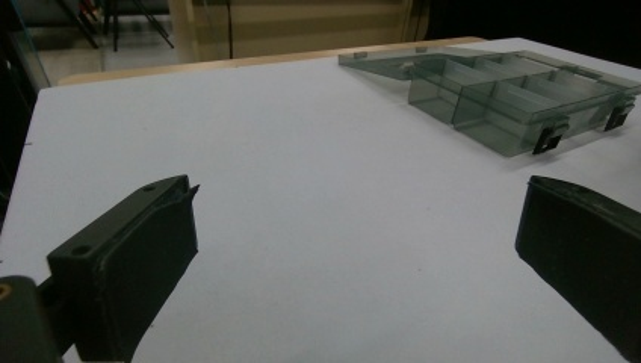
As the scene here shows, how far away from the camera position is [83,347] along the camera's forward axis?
0.06 metres

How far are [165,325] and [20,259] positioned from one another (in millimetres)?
86

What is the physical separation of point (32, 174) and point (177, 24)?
4.560 feet

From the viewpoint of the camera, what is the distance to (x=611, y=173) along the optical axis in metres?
0.26

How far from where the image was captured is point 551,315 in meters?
0.15

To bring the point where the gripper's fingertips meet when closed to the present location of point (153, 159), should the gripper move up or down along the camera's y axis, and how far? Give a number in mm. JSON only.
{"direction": "up", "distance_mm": 22}

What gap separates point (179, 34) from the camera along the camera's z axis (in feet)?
4.56

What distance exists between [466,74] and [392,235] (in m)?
0.23

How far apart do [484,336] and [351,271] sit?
64 mm

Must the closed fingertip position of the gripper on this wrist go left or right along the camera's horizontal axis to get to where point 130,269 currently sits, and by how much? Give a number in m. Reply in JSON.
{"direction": "left", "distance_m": 0.048}

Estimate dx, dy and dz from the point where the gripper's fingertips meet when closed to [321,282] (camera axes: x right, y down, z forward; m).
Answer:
(-0.010, 0.042, 0.046)

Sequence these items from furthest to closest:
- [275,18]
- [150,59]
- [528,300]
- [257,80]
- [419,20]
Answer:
[150,59]
[419,20]
[275,18]
[257,80]
[528,300]

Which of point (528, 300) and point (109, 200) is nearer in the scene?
point (528, 300)

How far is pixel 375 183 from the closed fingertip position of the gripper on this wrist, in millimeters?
119

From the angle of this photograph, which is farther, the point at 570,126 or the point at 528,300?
the point at 570,126

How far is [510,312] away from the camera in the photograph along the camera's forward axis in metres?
0.15

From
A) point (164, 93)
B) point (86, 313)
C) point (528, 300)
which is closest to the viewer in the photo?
point (86, 313)

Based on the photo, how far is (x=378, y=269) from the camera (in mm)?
166

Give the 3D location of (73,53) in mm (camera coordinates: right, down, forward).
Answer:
(-1698, -879, 2242)

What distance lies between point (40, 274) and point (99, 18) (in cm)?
336.8

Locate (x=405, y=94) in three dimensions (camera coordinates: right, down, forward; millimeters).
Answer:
(96, -95, 361)

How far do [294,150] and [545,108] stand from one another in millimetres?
215

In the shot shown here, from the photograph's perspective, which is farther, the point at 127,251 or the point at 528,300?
the point at 528,300

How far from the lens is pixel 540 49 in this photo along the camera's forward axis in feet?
1.85

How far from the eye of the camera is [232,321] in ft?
0.45

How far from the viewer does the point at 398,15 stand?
1.52 m

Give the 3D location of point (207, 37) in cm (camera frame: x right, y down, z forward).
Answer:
(-45.2, -58.5, 132.4)
